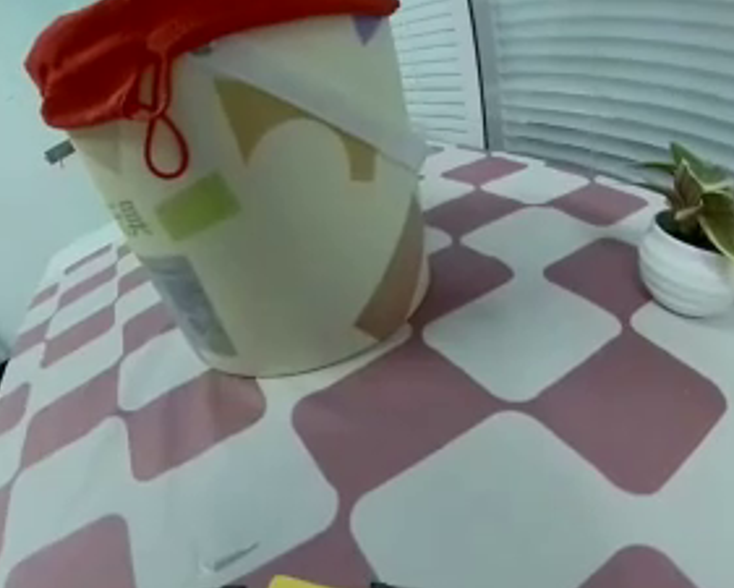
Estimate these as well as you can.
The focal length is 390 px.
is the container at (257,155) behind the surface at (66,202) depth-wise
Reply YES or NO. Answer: NO
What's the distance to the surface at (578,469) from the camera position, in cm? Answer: 13.6
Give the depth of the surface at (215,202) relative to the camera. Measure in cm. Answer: 15.6
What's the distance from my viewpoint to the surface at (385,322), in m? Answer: 0.215
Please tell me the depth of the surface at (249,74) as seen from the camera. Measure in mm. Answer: 135
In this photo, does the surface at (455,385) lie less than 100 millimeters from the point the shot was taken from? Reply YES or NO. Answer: NO
